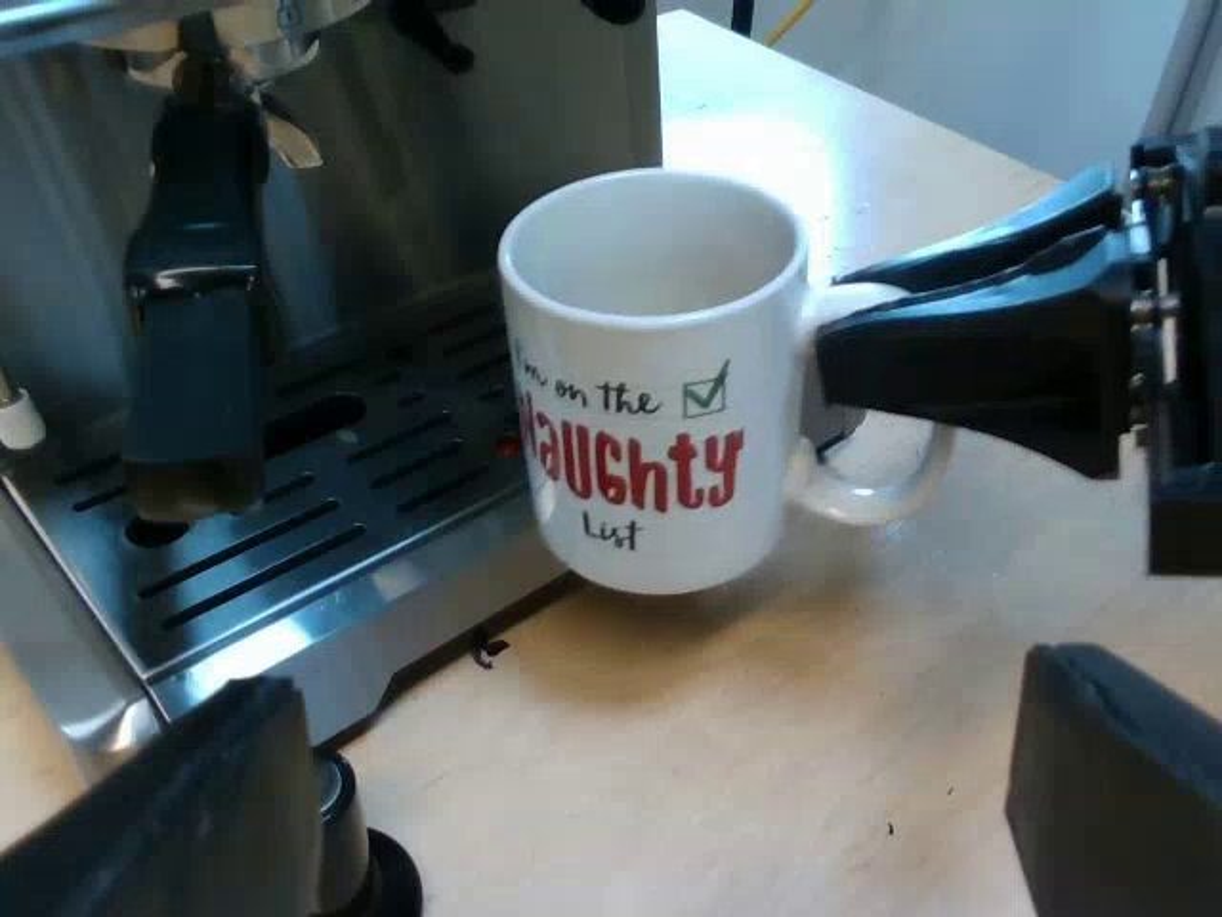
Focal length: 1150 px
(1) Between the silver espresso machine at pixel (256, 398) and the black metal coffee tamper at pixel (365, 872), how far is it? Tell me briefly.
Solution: 6.1 inches
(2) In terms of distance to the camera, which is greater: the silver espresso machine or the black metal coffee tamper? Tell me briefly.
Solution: Looks like the black metal coffee tamper.
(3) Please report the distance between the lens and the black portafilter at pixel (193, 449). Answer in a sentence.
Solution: The depth is 7.3 inches.
